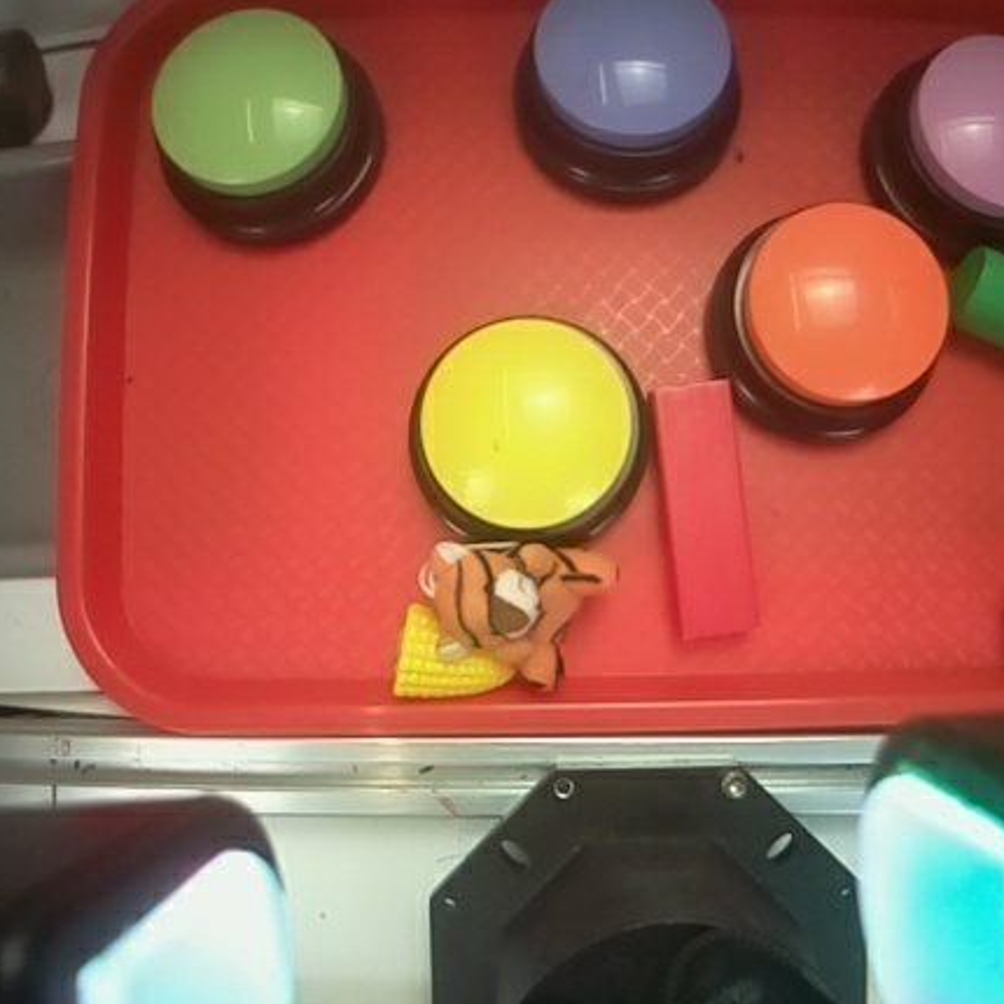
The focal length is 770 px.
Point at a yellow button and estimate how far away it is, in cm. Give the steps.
Position in the image: (526, 423)
Opposite edges: (412, 431), (647, 431)
Span in the image = 647 − 412 = 235 px
True span ≈ 8.0 cm
Depth = focal length × true span / span in the image = 770 × 8.0 / 235 = 26.2 cm
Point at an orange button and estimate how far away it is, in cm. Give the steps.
Position in the image: (841, 302)
Opposite edges: (746, 259), (936, 354)
Span in the image = √((936 − 746)² + (354 − 259)²) = 212 px
True span ≈ 7.4 cm
Depth = focal length × true span / span in the image = 770 × 7.4 / 212 = 26.9 cm
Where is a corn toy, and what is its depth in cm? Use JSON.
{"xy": [435, 661], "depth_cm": 26.2}
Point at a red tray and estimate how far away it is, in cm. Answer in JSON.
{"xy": [293, 580], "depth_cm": 28.2}
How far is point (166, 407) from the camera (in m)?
0.28
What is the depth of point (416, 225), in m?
0.29
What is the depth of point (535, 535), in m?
0.26
